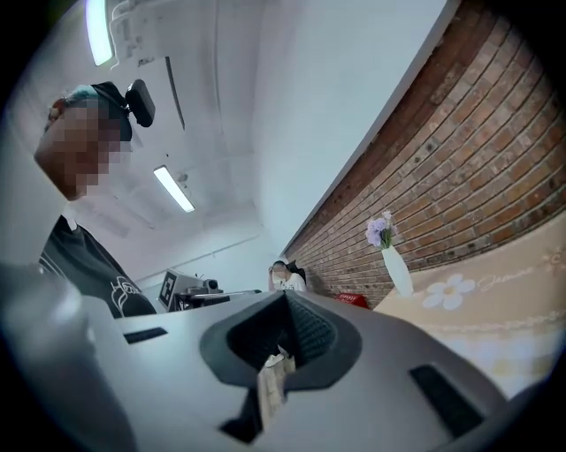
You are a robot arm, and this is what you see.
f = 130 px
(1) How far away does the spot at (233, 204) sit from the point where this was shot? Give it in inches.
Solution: about 143.0 inches
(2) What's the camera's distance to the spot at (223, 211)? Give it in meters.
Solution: about 3.592 meters
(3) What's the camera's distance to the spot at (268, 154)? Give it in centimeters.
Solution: about 166.0 centimeters
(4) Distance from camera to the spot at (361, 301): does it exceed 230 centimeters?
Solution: no
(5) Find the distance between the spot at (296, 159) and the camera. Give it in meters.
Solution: about 1.132 meters
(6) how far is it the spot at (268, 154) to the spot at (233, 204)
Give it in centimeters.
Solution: about 235.9 centimeters
